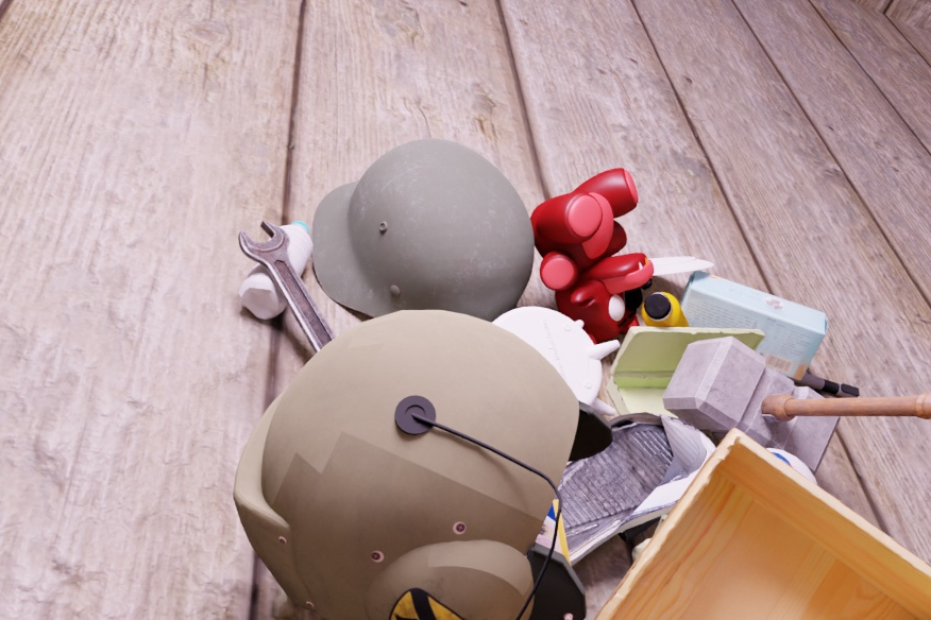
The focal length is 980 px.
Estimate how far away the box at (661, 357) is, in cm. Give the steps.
Opposite edges: (622, 342), (759, 343)
Physical size: about 15.0 cm
Size in the image = sqrt((759 - 622)^2 + (343 - 342)^2) = 137 px
Distance = focal length * physical size / size in the image = 980 * 15.0 / 137 = 107.3 cm
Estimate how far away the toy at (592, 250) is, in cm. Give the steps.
Opposite edges: (580, 184), (615, 339)
Physical size: about 17.5 cm
Size in the image = sqrt((615 - 580)^2 + (339 - 184)^2) = 159 px
Distance = focal length * physical size / size in the image = 980 * 17.5 / 159 = 107.9 cm
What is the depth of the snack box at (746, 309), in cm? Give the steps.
Opposite edges: (688, 282), (818, 349)
Physical size: about 17.7 cm
Size in the image = sqrt((818 - 688)^2 + (349 - 282)^2) = 146 px
Distance = focal length * physical size / size in the image = 980 * 17.7 / 146 = 118.8 cm
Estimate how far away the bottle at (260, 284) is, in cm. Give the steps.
Opposite edges: (308, 226), (248, 312)
Physical size: about 10.3 cm
Size in the image = sqrt((308 - 248)^2 + (312 - 226)^2) = 105 px
Distance = focal length * physical size / size in the image = 980 * 10.3 / 105 = 96.1 cm
